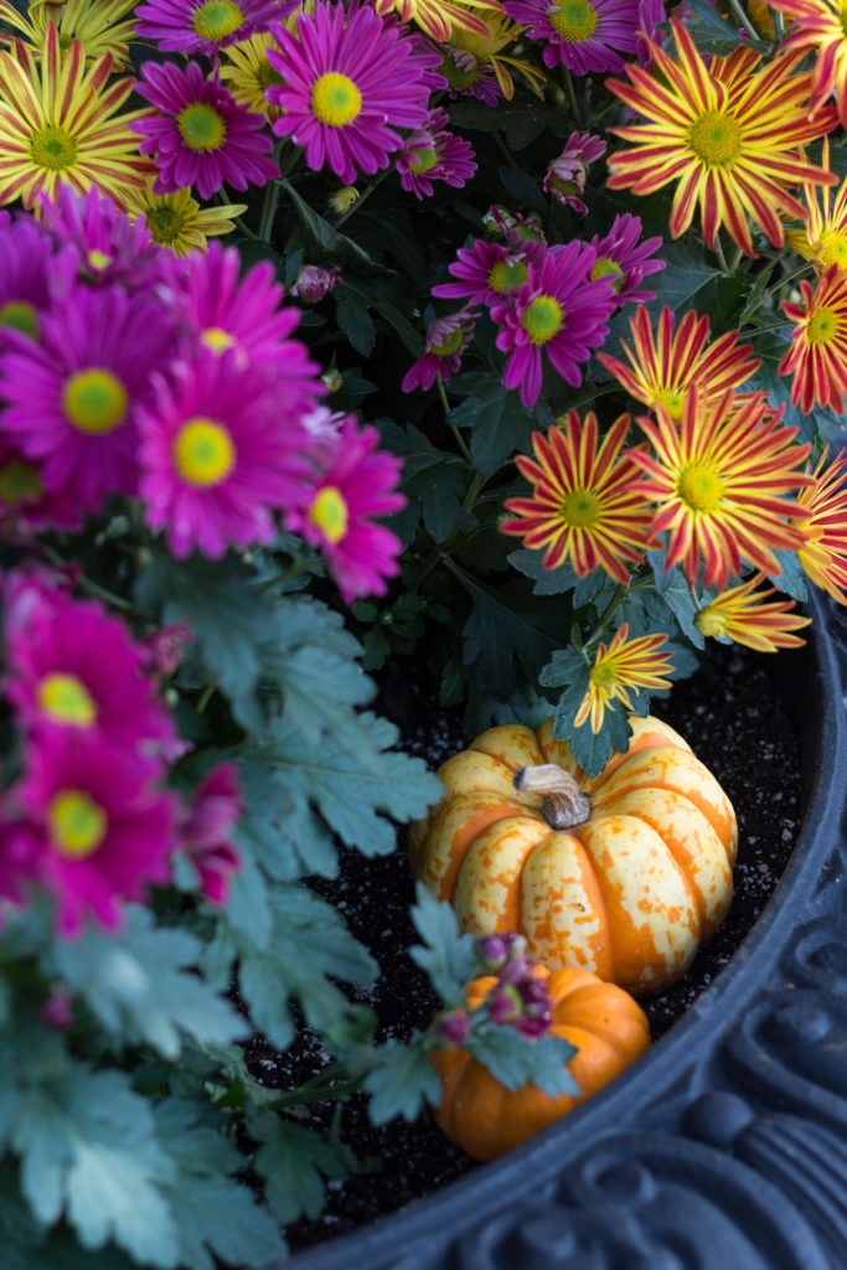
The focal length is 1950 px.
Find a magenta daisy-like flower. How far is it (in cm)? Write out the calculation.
Location: (96, 827)
Opposite edges: (70, 731), (118, 927)
Apparent size = √((118 - 70)² + (927 - 731)²) = 202 px
Real size ≈ 4.6 cm
Distance = focal length × real size / apparent size = 1950 × 4.6 / 202 = 44.4 cm
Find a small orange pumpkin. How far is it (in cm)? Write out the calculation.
Location: (584, 850)
Opposite edges: (417, 822), (732, 886)
Apparent size = √((732 - 417)² + (886 - 822)²) = 321 px
Real size ≈ 10.9 cm
Distance = focal length × real size / apparent size = 1950 × 10.9 / 321 = 66.2 cm
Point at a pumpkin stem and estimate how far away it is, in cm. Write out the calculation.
Location: (558, 794)
Opposite edges: (518, 768), (585, 821)
Apparent size = √((585 - 518)² + (821 - 768)²) = 85 px
Real size ≈ 3.0 cm
Distance = focal length × real size / apparent size = 1950 × 3.0 / 85 = 68.8 cm
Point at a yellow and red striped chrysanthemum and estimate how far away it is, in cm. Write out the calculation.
Location: (719, 138)
Opposite edges: (607, 82), (833, 182)
Apparent size = √((833 - 607)² + (182 - 82)²) = 247 px
Real size ≈ 7.6 cm
Distance = focal length × real size / apparent size = 1950 × 7.6 / 247 = 60.0 cm
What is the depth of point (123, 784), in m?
0.443
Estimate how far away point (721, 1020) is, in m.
0.560
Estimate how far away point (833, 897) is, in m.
0.612
